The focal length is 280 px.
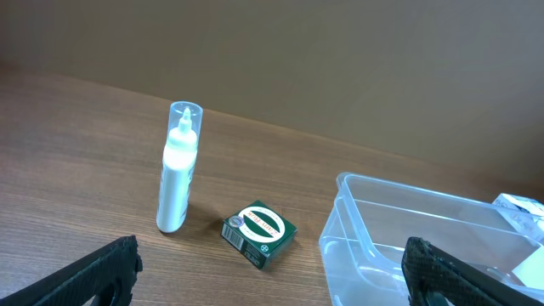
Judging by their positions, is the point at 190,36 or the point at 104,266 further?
the point at 190,36

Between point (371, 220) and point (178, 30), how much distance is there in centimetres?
47.3

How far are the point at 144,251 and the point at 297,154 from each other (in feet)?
1.093

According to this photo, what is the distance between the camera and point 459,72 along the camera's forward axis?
586mm

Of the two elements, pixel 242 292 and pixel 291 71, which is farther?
pixel 291 71

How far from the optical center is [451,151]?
0.689 m

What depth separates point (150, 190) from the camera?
0.347 meters

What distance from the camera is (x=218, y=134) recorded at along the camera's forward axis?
1.707 ft

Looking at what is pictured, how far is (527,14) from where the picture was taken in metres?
0.533

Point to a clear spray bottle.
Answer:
(180, 167)

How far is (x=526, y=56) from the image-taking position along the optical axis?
1.885ft

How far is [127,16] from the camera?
0.507m

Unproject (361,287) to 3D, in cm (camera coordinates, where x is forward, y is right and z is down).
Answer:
(24.0, 7.8, 11.7)

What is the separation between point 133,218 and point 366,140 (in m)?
0.532

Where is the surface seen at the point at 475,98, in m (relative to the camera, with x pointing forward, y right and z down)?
(0.618, 0.459, -0.125)

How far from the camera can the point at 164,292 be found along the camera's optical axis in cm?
24.3

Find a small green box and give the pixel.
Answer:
[259, 233]

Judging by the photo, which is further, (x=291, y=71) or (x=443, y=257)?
(x=291, y=71)

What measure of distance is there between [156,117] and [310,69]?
1.044ft
